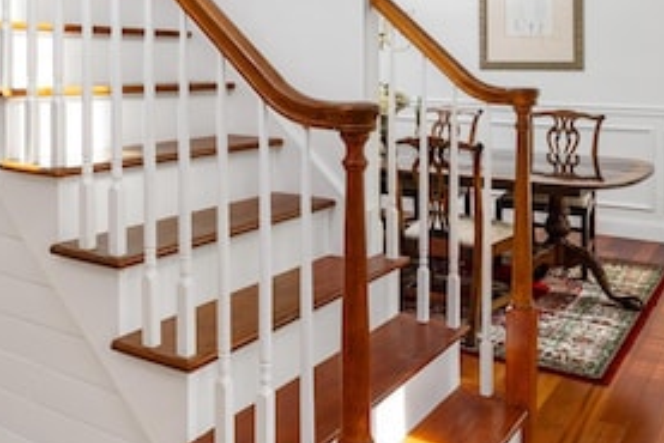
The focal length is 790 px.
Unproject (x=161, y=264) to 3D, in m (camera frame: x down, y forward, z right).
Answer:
(0.11, 2.08, -0.45)

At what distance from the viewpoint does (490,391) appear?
2.71 metres

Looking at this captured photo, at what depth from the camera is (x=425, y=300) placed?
2692 millimetres

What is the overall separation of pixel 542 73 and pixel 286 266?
410 centimetres

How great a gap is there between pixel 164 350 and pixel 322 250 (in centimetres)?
98

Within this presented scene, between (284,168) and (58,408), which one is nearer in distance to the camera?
(58,408)

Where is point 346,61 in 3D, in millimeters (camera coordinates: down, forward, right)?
(-558, 2697, 47)

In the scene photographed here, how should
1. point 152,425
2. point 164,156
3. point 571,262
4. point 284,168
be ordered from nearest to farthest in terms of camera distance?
point 152,425 → point 164,156 → point 284,168 → point 571,262

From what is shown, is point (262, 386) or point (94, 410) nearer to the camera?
point (262, 386)

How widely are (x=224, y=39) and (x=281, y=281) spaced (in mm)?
978

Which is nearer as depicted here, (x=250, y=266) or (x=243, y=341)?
(x=243, y=341)

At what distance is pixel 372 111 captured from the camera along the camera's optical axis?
5.07 feet

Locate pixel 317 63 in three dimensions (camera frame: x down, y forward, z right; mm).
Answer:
(-563, 2756, -53)

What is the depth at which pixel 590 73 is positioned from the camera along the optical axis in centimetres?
590

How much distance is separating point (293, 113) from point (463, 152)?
303 centimetres

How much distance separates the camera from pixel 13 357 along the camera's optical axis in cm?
227

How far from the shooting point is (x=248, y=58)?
164cm

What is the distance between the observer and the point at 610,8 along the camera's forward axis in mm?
5718

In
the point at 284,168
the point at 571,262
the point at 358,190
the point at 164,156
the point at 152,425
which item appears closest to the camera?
the point at 358,190

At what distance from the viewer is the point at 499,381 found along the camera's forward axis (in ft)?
10.4

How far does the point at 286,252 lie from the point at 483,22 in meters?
4.14

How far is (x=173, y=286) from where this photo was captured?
2.17 metres

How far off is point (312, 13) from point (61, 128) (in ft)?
3.57
